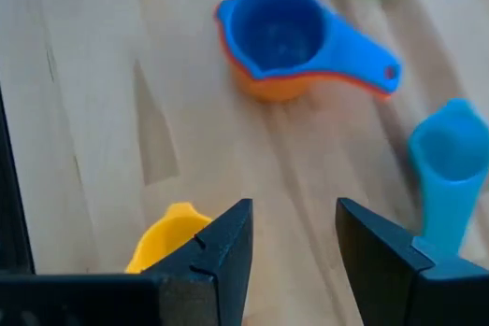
Comparing the blue cup at 452,143 with the yellow cup at 181,222, the fingertips are nearer to the yellow cup.
